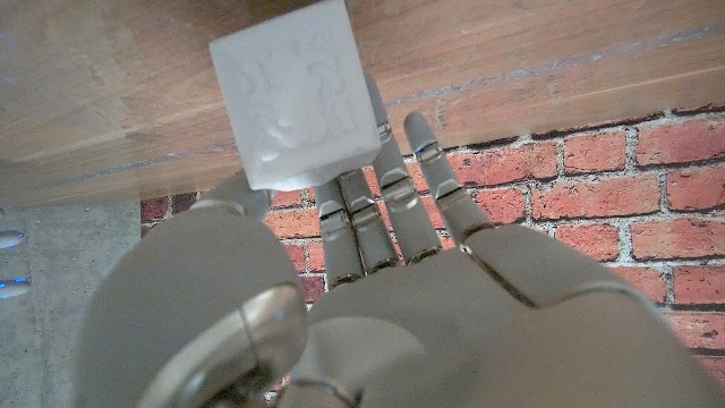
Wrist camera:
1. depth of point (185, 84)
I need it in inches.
Depth: 6.5in.
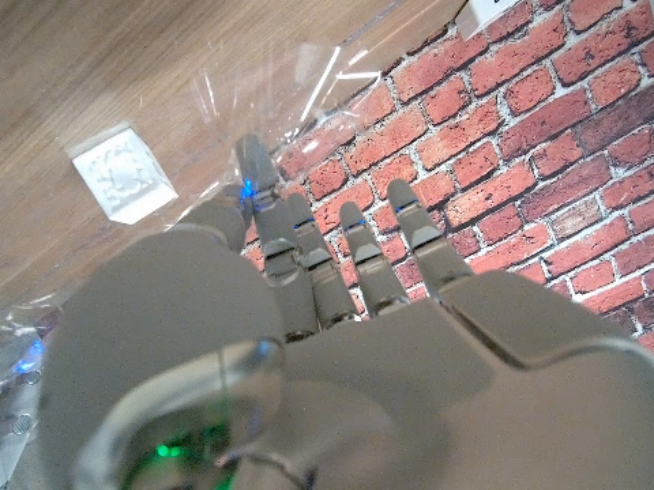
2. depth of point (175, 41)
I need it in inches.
Depth: 7.9in.
